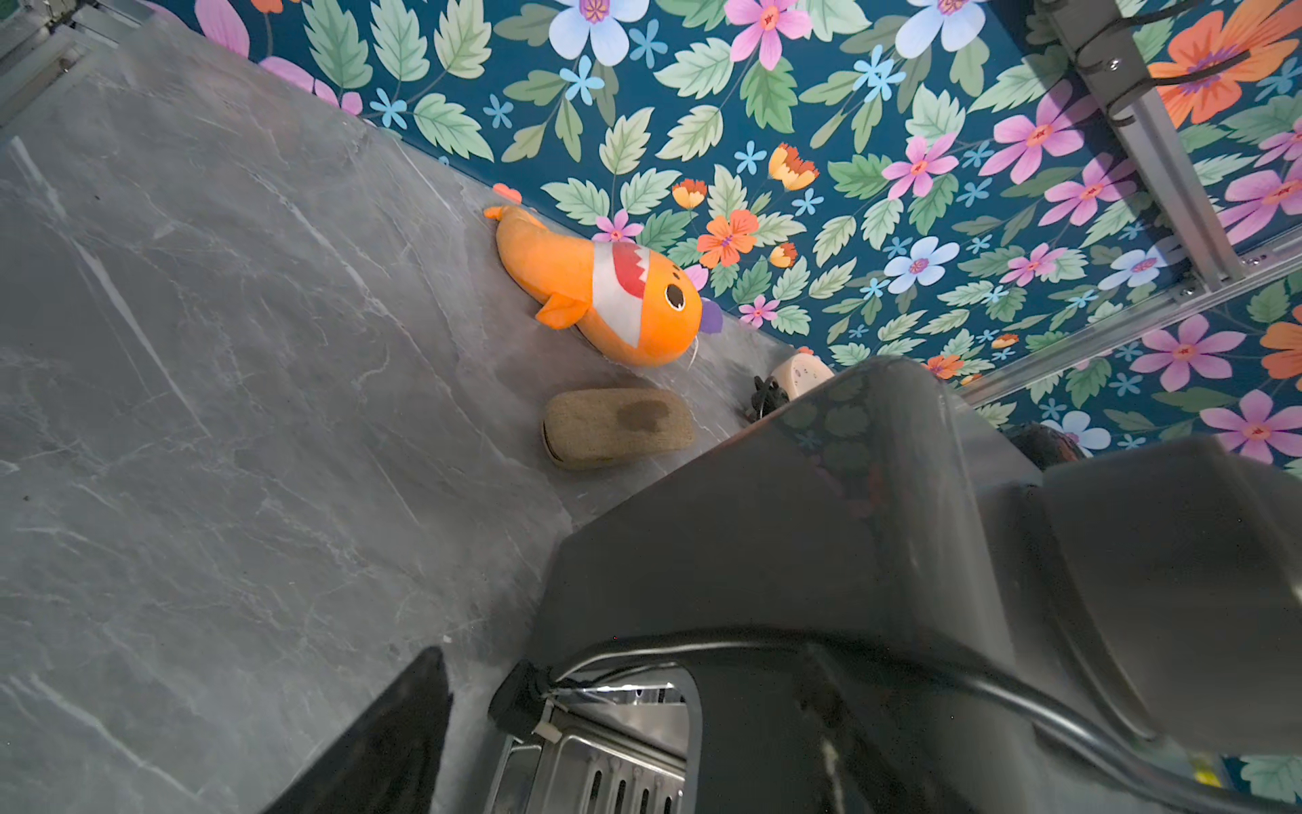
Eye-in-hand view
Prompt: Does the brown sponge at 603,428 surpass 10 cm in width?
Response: no

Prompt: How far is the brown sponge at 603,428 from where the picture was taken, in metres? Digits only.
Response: 0.376

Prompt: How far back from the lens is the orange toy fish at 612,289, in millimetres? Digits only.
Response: 390

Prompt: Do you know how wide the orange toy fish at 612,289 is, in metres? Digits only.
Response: 0.080

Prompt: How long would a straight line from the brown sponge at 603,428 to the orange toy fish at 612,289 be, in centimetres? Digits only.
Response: 11.2

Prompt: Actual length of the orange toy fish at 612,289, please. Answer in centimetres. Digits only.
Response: 19.9

